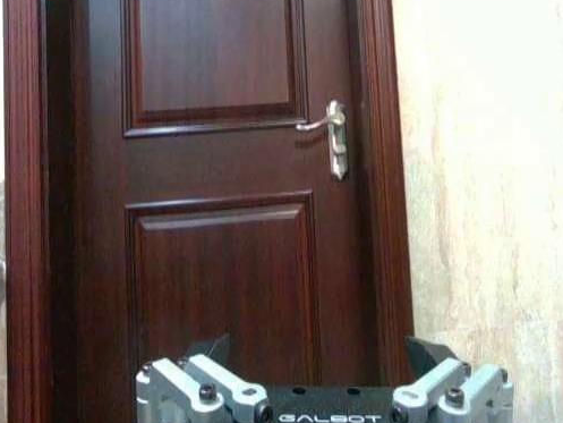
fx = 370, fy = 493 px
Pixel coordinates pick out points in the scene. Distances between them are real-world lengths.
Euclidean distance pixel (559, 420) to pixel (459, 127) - 0.509 m
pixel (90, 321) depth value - 0.846 m
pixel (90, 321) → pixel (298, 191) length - 0.522 m
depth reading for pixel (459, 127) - 0.801 m
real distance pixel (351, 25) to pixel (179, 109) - 0.438 m
